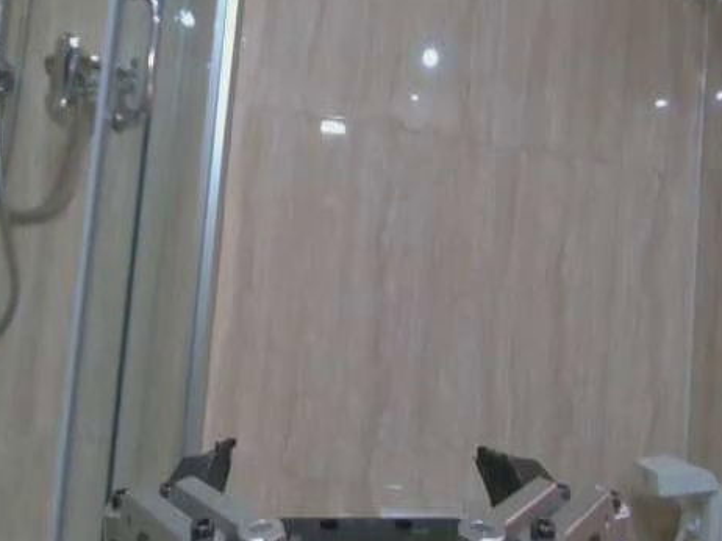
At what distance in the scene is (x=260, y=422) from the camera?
0.982 meters

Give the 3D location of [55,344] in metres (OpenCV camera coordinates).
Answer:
(-0.619, 0.113, 0.985)

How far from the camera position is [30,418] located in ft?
3.201

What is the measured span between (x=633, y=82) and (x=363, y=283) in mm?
692

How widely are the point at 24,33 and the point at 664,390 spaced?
1426 mm

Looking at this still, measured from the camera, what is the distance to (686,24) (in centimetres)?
118.2

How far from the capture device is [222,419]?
0.973 meters

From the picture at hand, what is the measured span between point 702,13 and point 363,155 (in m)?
0.803

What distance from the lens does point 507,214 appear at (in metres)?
1.107

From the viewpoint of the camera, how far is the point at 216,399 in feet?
3.218

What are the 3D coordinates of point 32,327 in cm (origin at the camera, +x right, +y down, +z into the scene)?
(-67.1, 8.7, 99.1)

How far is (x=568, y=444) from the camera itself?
1.027m

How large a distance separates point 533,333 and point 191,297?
0.697 metres

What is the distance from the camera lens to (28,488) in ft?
3.156

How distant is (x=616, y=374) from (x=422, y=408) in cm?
40.7

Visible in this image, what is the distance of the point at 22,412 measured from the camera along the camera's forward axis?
97.5cm

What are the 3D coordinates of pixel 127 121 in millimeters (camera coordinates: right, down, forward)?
(-303, -143, 645)

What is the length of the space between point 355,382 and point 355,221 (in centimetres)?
25.2
